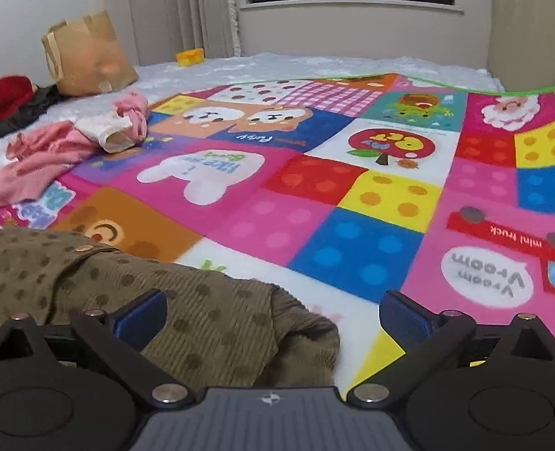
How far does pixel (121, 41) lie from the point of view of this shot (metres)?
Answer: Somewhere near 1.746 metres.
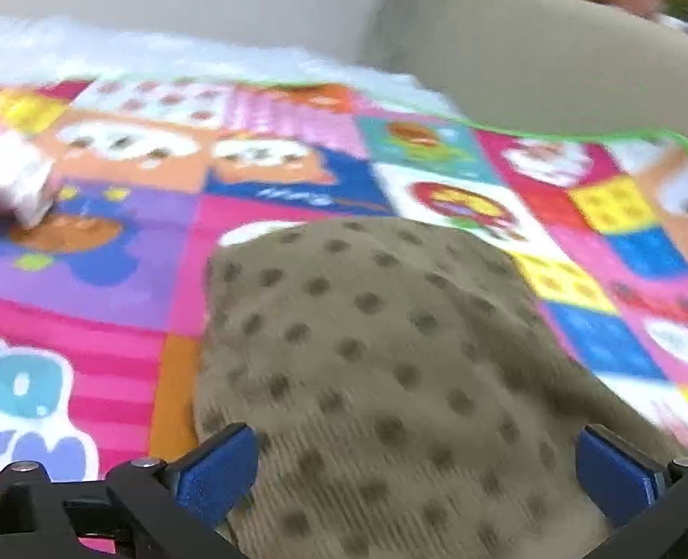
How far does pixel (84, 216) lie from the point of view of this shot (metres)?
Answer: Somewhere near 0.378 metres.
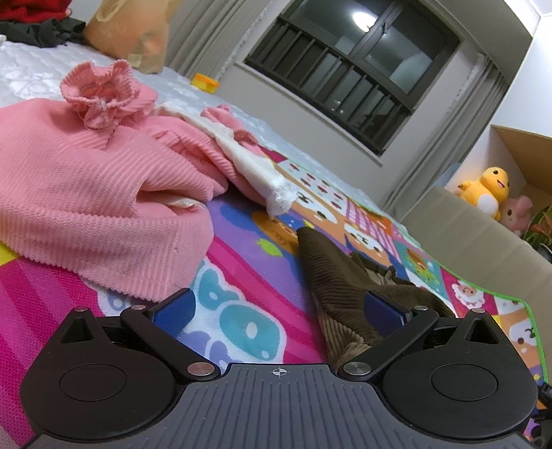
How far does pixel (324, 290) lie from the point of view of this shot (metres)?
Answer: Somewhere near 0.205 metres.
